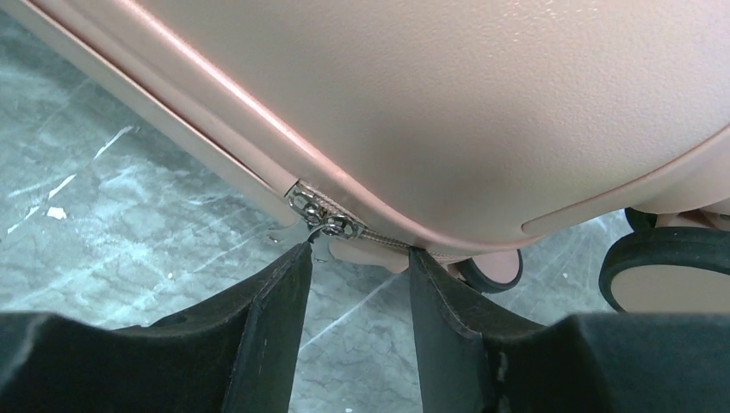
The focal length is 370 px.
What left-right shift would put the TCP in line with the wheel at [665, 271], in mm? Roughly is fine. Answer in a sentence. The left-right offset of the wheel at [665, 271] with respect to the end effector is 111 millimetres right.
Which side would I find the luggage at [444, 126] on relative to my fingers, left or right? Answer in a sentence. Measured against the claw, the luggage at [444, 126] lies right.
